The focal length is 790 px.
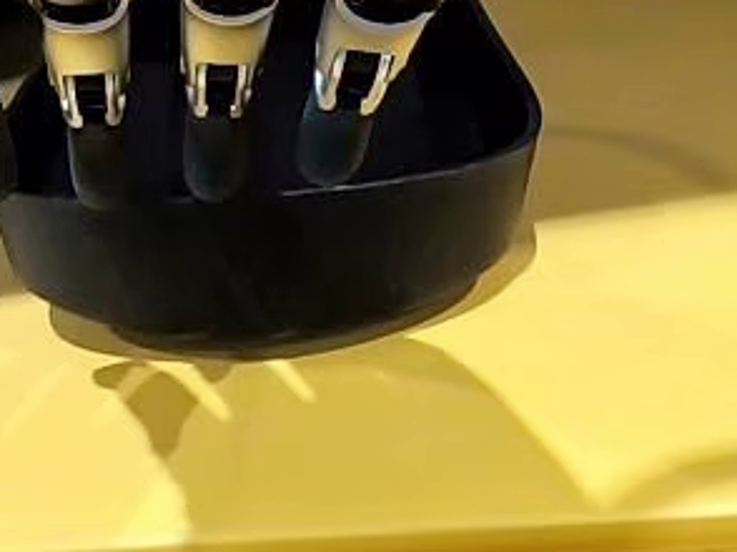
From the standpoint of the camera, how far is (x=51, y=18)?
140 mm

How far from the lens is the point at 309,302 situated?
181mm

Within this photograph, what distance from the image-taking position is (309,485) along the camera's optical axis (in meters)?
0.14

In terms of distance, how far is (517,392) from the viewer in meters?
0.17

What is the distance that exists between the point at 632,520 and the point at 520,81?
12.3cm

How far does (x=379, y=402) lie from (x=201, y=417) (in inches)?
1.49

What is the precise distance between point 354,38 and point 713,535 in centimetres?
9.8

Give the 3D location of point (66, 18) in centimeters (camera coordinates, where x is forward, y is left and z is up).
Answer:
(13.9, 5.5, 4.7)

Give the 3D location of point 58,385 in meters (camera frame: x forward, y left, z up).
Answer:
(0.183, 0.075, -0.027)

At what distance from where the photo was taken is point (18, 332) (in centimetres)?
20.5

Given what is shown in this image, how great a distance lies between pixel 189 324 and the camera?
182 mm

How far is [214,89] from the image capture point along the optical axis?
0.16 metres

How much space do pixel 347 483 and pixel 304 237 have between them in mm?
56

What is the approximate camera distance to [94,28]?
0.466ft

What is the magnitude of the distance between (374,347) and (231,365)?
3.3cm

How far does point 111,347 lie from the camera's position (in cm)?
19.5

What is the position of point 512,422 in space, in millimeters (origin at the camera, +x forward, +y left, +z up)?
(157, -26, -28)
